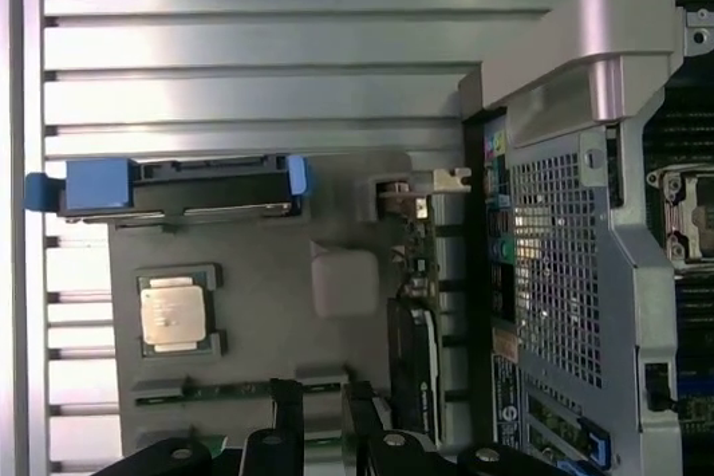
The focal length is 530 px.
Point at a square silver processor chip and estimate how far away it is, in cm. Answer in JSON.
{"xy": [173, 302], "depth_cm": 35.6}
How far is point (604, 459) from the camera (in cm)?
23.3
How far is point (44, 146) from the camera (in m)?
0.380
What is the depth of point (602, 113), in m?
0.227
